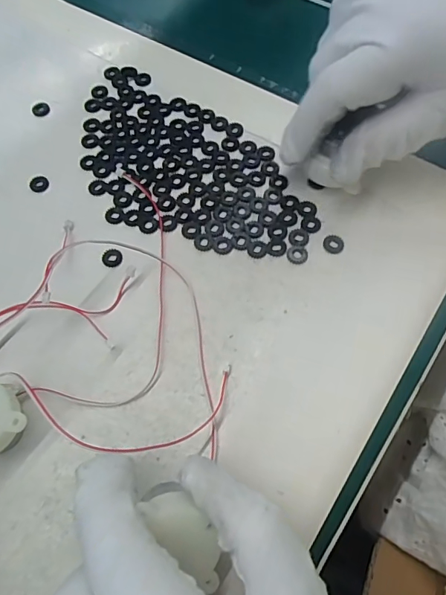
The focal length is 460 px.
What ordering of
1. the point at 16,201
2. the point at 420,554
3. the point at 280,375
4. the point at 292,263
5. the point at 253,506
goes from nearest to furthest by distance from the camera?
the point at 253,506 → the point at 280,375 → the point at 292,263 → the point at 16,201 → the point at 420,554

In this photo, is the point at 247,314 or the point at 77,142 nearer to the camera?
the point at 247,314

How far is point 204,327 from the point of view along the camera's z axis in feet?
0.752

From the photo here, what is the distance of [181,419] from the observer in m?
0.210

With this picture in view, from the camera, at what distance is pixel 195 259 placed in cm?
24.6

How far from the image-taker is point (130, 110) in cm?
29.2

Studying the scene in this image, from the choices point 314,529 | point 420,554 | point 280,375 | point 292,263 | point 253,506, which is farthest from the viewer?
point 420,554

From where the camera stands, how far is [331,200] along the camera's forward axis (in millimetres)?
256

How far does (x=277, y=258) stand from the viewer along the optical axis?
0.798ft

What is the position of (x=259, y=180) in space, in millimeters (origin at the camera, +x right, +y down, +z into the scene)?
(21, -67, 265)

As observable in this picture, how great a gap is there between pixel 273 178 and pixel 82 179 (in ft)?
0.366

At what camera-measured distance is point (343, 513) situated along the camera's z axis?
0.193 metres

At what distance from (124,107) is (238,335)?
17.0 centimetres

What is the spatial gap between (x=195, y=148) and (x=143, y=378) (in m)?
0.141

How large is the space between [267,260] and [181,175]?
75 millimetres

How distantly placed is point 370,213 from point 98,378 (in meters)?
0.166

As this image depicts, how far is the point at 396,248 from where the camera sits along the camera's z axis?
0.243 meters

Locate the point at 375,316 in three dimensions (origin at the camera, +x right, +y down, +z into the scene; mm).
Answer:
(75, 9, 228)

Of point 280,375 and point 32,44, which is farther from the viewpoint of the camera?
point 32,44

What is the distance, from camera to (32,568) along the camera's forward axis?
18.8cm

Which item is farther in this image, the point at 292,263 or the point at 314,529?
the point at 292,263

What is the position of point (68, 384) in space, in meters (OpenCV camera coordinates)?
(-0.073, 0.041, 0.218)
